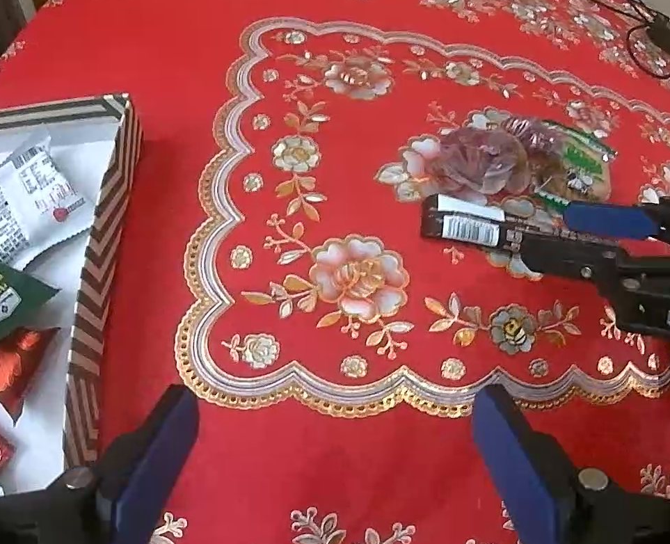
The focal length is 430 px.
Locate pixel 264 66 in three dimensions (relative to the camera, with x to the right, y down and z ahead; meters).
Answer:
(-0.047, -0.139, 0.262)

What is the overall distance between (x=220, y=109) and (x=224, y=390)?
166 millimetres

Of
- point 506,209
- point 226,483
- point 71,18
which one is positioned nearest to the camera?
point 226,483

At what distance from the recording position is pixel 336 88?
0.260 meters

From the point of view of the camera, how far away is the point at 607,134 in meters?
0.291

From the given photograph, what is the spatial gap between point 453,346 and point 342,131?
140 millimetres

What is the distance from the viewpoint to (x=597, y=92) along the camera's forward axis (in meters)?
0.314

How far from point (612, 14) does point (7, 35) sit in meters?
0.885

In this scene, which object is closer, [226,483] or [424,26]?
[226,483]

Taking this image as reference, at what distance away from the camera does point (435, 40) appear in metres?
0.300

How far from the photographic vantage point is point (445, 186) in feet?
0.790

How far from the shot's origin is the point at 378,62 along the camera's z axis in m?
0.277

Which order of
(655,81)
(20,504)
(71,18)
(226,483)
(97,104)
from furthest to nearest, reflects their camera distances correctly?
(655,81) > (71,18) > (97,104) > (226,483) > (20,504)

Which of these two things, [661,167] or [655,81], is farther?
[655,81]

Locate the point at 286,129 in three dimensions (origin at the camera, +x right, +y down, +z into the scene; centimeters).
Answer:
(-2.9, -8.4, 24.2)

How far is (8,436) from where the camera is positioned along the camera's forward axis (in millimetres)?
151

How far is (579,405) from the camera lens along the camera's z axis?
19.9 centimetres

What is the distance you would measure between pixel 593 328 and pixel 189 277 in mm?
227

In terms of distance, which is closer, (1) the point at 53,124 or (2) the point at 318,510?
(2) the point at 318,510

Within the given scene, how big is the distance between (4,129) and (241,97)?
0.512 ft

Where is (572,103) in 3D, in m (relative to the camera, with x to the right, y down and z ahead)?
(0.199, -0.142, 0.298)

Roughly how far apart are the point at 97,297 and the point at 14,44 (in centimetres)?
28.6

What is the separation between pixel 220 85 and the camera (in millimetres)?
251
